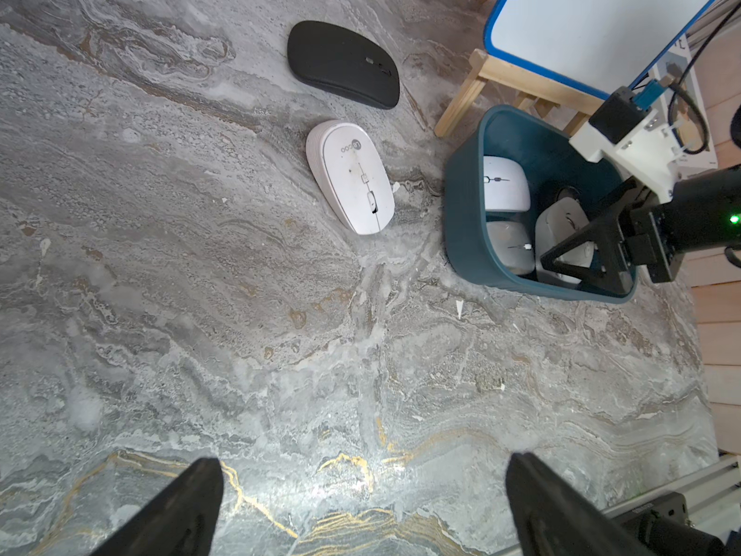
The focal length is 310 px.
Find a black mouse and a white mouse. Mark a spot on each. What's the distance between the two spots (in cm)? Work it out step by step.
Black mouse: at (336, 61), depth ≈ 27.8 cm
White mouse: at (342, 155), depth ≈ 25.5 cm
Offset across the image ≈ 8.7 cm
Depth offset = 27.8 - 25.5 = 2.3 cm
Straight-line distance = √(offset across the image² + depth offset²) = √(8.7² + 2.3²) = 9.0 cm
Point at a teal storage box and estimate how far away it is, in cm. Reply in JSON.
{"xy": [511, 135], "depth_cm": 33.2}
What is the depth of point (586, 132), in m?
0.262
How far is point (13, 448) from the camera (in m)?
0.173
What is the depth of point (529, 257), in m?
0.334
